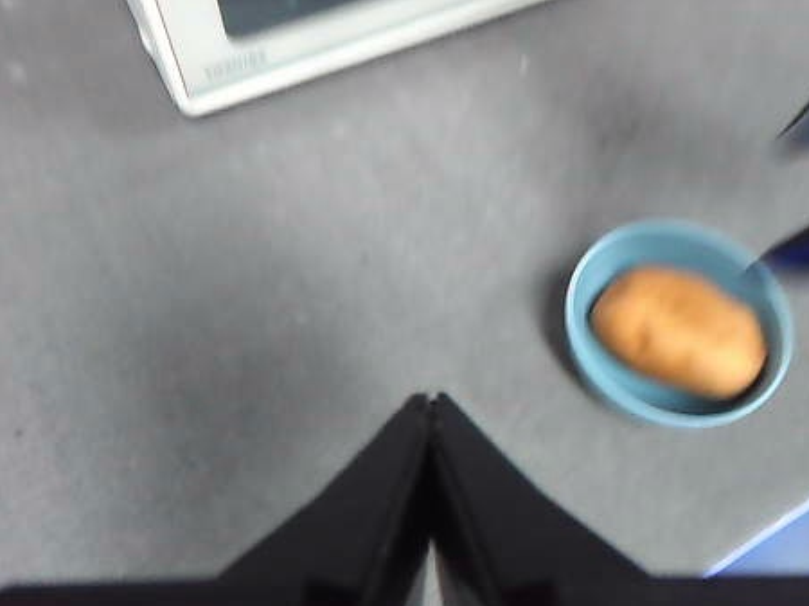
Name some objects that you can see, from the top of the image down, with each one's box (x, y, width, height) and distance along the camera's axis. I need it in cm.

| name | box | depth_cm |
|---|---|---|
| blue bowl | [565, 221, 230, 207] | 48.0 |
| brown bread roll | [591, 266, 177, 135] | 44.1 |

